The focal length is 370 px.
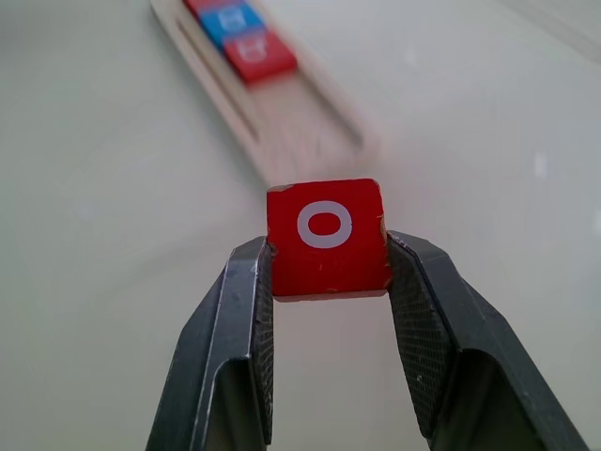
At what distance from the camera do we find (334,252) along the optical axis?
0.318ft

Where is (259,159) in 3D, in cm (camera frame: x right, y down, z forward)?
(-1.6, -3.0, 16.7)

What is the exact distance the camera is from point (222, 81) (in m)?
0.191

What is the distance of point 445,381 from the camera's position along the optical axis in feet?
0.201

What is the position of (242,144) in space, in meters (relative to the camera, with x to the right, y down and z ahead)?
(-0.025, -0.037, 0.172)

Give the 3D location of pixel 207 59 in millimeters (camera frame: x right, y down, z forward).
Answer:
(-48, -89, 199)

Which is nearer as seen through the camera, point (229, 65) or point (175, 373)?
point (175, 373)

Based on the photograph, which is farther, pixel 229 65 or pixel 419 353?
pixel 229 65

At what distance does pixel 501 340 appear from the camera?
0.059 meters

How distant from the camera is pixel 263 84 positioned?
19.1 cm

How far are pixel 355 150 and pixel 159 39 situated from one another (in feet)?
0.446

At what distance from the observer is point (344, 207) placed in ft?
0.338

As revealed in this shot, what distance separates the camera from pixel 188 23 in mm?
213

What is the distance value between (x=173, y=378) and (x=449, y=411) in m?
0.047

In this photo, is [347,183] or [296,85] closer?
[347,183]

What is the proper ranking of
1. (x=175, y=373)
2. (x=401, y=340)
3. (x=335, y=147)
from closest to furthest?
1. (x=175, y=373)
2. (x=401, y=340)
3. (x=335, y=147)

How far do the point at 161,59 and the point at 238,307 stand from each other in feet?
0.609

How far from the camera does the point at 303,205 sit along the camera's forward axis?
0.342 feet

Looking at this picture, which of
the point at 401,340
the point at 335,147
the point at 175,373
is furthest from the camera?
the point at 335,147

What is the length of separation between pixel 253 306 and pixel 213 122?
0.443ft

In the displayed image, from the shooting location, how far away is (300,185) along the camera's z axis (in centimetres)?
10.8

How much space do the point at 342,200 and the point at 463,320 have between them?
5.0 centimetres

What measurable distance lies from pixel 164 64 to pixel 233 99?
5.1 centimetres
